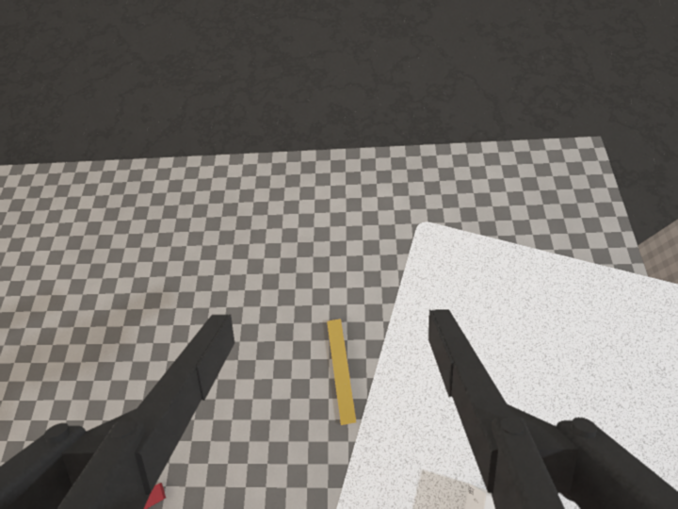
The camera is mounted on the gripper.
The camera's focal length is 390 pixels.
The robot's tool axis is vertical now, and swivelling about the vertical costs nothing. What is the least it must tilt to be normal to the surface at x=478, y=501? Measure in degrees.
90°.

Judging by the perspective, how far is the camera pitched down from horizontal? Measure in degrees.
66°.

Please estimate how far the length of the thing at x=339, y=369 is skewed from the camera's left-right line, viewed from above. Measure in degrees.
82°.

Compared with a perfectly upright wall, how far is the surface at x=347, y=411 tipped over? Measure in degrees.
90°.

